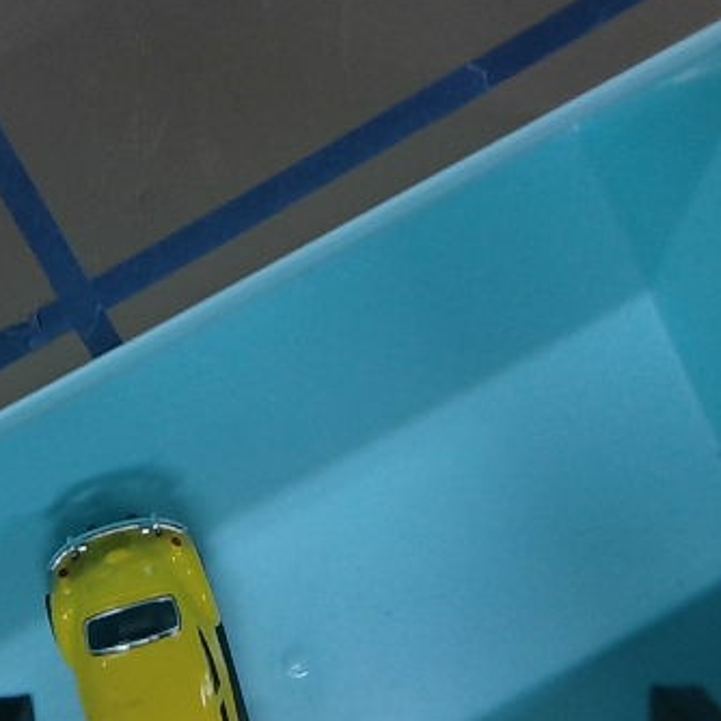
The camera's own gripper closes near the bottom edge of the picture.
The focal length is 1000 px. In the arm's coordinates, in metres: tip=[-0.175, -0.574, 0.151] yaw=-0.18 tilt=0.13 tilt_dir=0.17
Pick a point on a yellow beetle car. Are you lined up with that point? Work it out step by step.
Yellow beetle car: pixel (130, 603)
Where the gripper would land: (242, 509)
Offset right in the picture ≈ -0.034 m
Offset up in the picture ≈ -0.018 m
Picture right, in the arm's axes = (cos(yaw), sin(yaw)) = (cos(-0.18), sin(-0.18)) = (0.984, -0.179)
Picture up, in the arm's axes = (-sin(yaw), cos(yaw)) = (0.179, 0.984)
Move = offset right × picture right + offset up × picture up = -0.034 × (0.984, -0.179) + (-0.018) × (0.179, 0.984) = (-0.037, -0.012) m
Target = tip + move = (-0.175, -0.574) + (-0.037, -0.012) = (-0.212, -0.586) m
Length of the move = √((-0.037)² + (-0.012)²) = 0.039 m
Lined up (within 0.02 m)? 0.039 ≥ 0.02, so no
